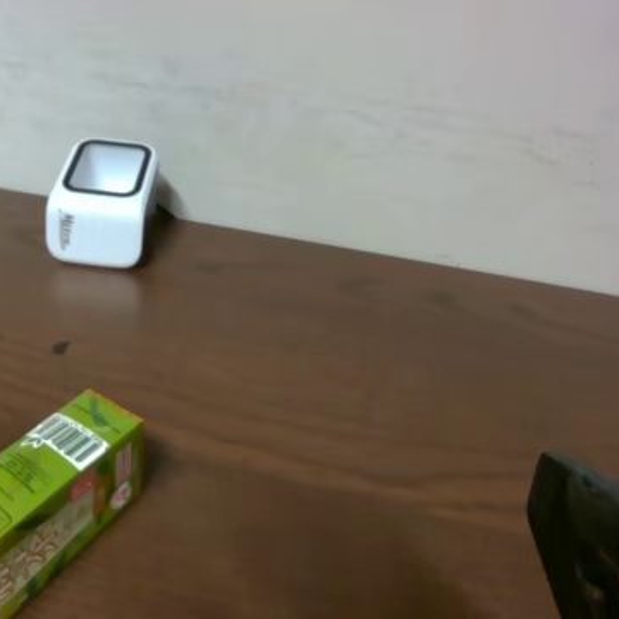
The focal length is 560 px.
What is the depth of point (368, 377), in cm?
40.1
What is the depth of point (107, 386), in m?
0.37
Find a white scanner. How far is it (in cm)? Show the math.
Location: (102, 195)
Opposite edges: (49, 196), (153, 209)
Span in pixels = √((153 - 49)² + (209 - 196)²) = 105 px
Physical span ≈ 9.0 cm
Depth = focal length × physical span / span in pixels = 560 × 9.0 / 105 = 48.0 cm
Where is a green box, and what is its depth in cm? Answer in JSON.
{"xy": [54, 489], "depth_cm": 22.1}
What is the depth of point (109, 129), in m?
0.58
